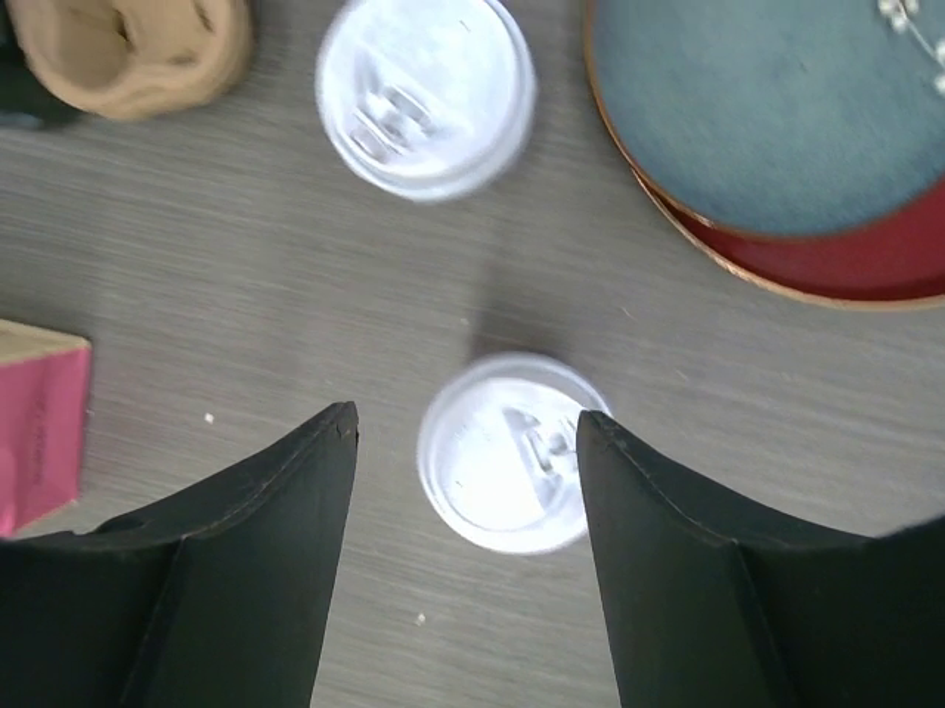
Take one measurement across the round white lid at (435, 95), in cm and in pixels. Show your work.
Physical size ≈ 9.0 cm
Opposite edges: (318, 95), (533, 95)
Apparent size = 533 - 318 = 215 px
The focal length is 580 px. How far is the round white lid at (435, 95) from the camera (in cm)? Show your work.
Distance from the camera = focal length × physical size / apparent size = 580 × 9.0 / 215 = 24.3 cm
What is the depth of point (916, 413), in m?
0.33
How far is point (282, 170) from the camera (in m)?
0.34
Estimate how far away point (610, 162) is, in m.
0.33
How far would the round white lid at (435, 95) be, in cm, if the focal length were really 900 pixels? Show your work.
Distance from the camera = focal length × physical size / apparent size = 900 × 9.0 / 215 = 37.7 cm
